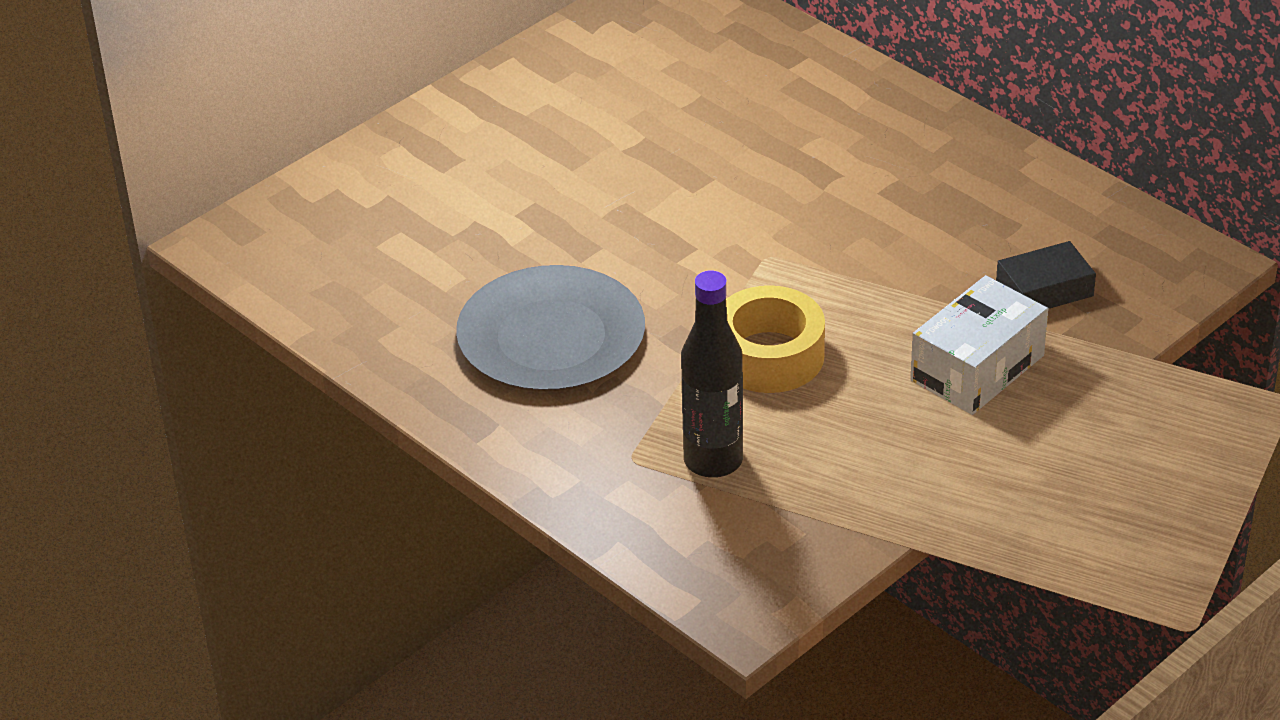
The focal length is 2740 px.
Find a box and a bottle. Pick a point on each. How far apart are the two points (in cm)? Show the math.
Box: pixel (1049, 275), depth ≈ 290.2 cm
Bottle: pixel (712, 384), depth ≈ 265.2 cm
Offset in the image plane ≈ 38.0 cm
Depth offset = 290.2 - 265.2 = 25.0 cm
Distance = √(offset in the image plane² + depth offset²) = √(38.0² + 25.0²) = 45.5 cm
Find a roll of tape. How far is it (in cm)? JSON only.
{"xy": [782, 319], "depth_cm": 288.1}
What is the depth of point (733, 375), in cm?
265.5
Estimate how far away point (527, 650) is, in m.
3.778
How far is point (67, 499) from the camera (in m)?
4.027
